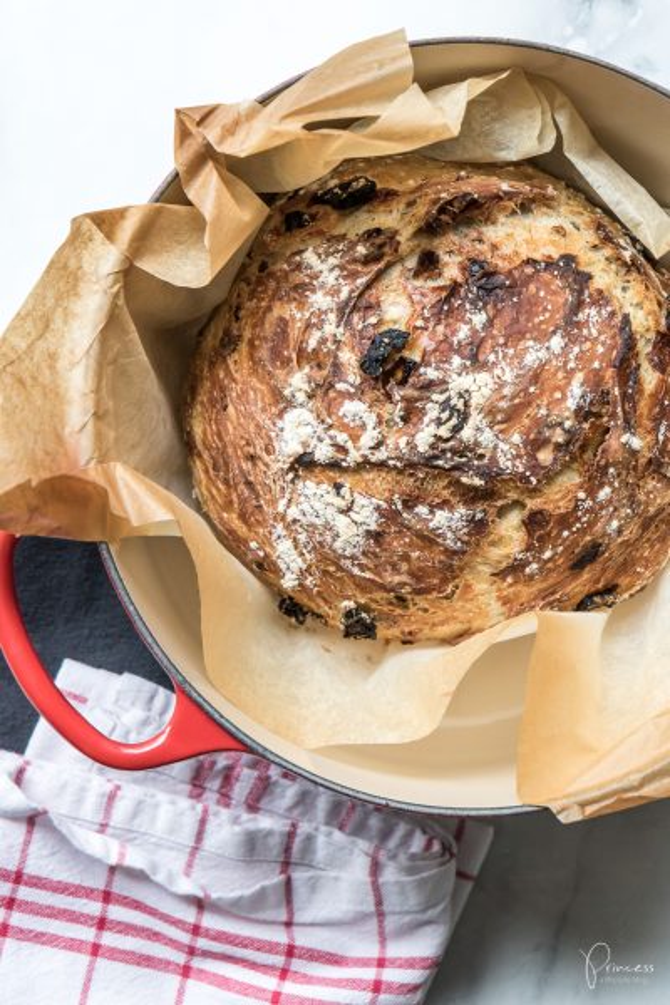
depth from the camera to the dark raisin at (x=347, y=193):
64 cm
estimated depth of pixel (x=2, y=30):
73 cm
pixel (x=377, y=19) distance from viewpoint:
72 cm
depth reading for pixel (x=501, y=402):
62 cm
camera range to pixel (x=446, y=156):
66 cm
